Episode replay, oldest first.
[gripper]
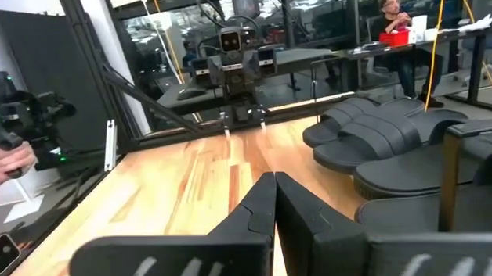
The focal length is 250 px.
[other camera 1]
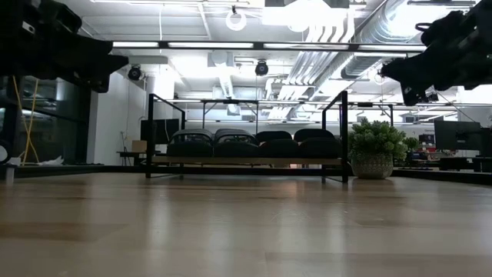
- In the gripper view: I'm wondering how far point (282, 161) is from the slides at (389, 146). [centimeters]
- about 24.1 cm
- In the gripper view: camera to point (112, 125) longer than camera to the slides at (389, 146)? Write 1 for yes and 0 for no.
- 1
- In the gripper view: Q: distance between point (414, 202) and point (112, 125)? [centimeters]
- about 73.5 cm
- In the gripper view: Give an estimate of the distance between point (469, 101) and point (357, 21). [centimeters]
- about 173.3 cm
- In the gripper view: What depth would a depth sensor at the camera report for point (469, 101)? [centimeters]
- about 275.7 cm
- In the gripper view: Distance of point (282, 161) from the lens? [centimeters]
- about 52.8 cm
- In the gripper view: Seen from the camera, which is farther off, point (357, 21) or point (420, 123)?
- point (357, 21)
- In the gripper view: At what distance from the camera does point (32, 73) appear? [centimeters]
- about 255.7 cm
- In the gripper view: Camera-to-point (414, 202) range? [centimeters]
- about 22.7 cm
